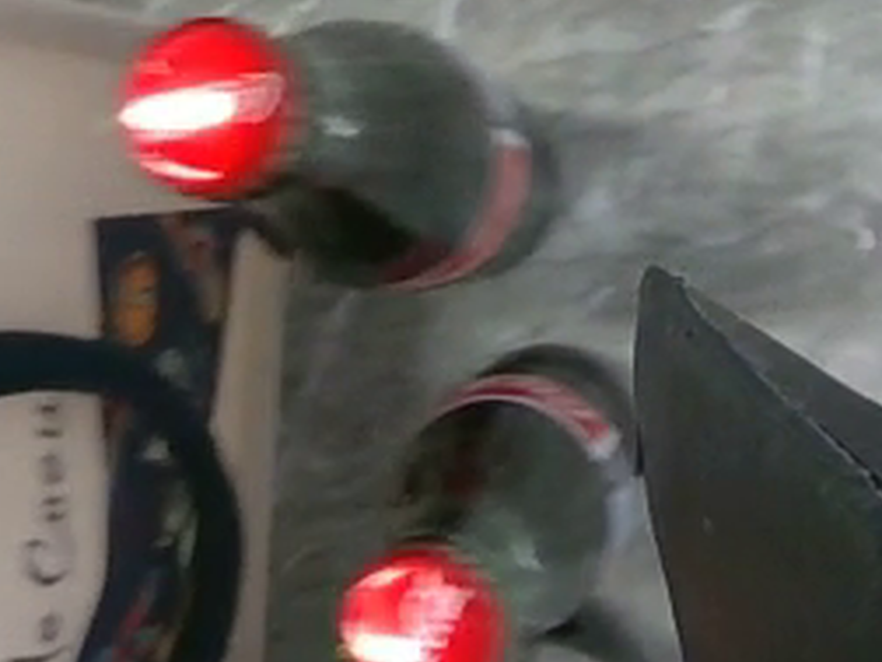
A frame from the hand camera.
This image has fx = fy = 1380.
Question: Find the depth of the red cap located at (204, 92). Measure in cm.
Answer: 20.2 centimeters

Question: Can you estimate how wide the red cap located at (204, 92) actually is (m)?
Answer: 0.025 meters

